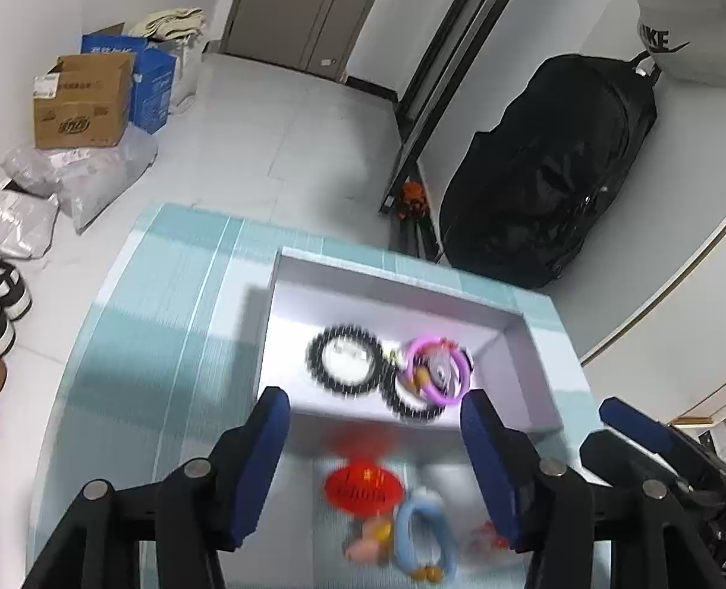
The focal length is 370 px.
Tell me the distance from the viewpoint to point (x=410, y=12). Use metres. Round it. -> 1.74 metres
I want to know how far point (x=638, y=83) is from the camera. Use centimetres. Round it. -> 36 centimetres
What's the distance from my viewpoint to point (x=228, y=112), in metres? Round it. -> 1.33 metres
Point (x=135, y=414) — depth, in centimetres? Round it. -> 17 centimetres
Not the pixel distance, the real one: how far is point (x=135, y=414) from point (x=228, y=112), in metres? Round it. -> 1.50 metres
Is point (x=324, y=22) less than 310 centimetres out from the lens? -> yes
